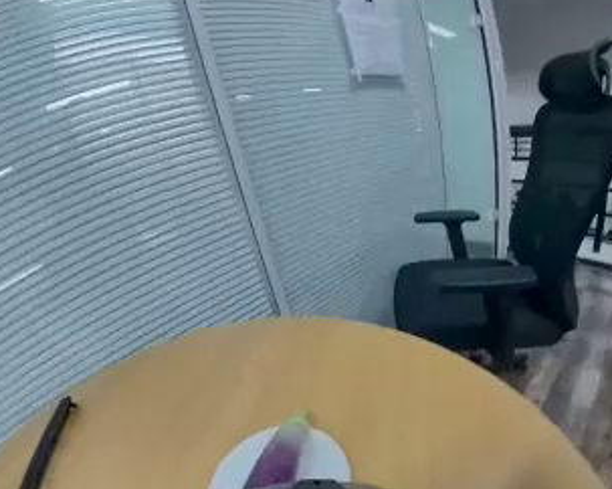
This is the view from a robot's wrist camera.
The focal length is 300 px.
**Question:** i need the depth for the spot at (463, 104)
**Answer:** 163.3 centimeters

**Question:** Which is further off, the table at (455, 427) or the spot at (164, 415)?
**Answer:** the spot at (164, 415)

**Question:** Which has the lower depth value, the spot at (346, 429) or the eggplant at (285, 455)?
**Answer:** the eggplant at (285, 455)

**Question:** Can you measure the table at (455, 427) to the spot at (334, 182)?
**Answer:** 87.6 centimeters

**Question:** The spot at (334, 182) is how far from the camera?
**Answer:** 105.2 centimeters

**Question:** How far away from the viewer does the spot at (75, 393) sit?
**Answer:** 54.8 centimeters

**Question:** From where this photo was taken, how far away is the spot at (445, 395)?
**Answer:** 33.0 centimeters

